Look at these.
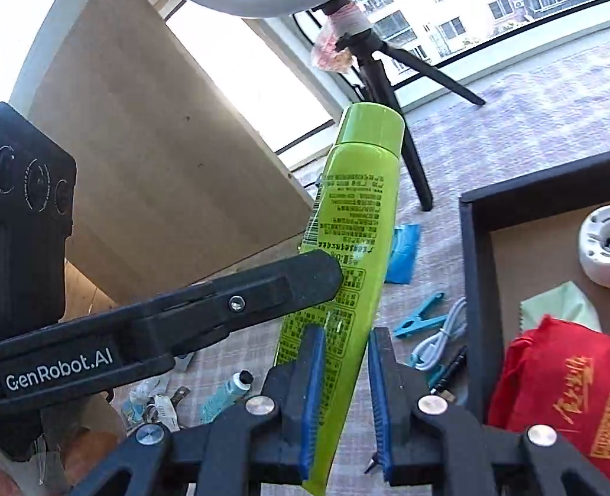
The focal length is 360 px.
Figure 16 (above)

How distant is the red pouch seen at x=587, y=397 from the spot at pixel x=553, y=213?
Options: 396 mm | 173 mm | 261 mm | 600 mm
173 mm
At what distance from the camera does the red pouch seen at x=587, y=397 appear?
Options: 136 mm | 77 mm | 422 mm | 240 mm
136 mm
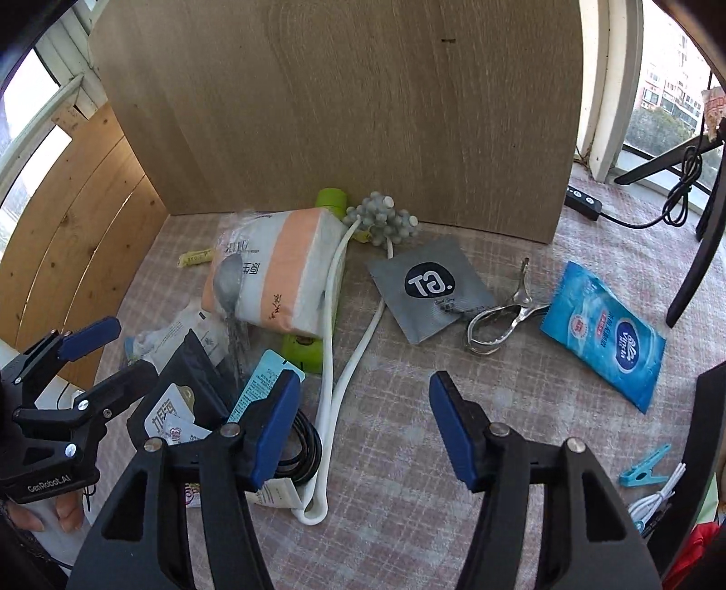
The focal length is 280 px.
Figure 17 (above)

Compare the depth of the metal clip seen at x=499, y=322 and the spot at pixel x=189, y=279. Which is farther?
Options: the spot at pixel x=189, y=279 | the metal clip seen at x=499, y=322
the spot at pixel x=189, y=279
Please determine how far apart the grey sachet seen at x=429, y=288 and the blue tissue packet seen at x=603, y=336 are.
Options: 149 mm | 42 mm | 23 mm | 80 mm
149 mm
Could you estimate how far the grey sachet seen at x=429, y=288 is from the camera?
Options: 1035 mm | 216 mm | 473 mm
216 mm
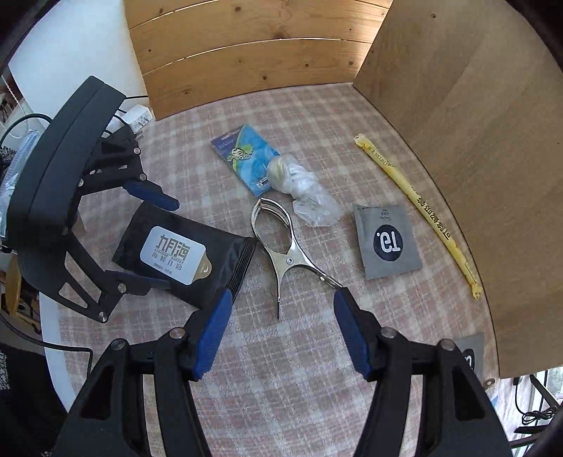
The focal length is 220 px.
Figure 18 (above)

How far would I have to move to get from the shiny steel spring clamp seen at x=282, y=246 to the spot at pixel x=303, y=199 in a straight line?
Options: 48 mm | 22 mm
48 mm
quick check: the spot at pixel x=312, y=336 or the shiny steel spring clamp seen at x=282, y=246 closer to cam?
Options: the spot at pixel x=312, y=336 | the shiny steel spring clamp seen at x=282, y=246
the spot at pixel x=312, y=336
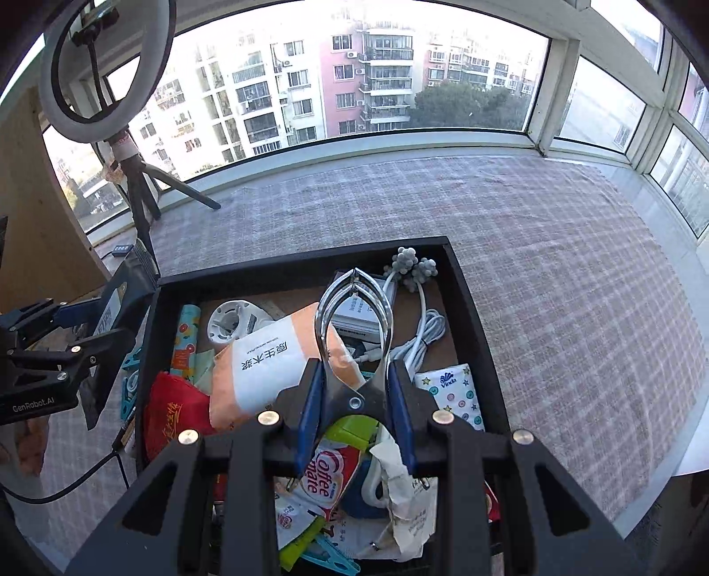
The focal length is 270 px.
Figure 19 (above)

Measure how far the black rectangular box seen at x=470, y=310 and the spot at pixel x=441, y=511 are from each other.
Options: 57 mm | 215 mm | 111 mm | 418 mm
215 mm
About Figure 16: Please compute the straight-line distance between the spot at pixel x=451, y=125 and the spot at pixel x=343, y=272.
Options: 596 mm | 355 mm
355 mm
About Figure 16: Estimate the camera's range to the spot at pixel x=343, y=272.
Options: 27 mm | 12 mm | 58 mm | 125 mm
125 mm
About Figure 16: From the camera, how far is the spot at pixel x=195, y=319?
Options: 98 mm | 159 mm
98 mm
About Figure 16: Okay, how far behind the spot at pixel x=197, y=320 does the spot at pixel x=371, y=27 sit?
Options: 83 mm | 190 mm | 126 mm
190 mm
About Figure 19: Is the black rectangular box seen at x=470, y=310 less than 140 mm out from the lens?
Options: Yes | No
No
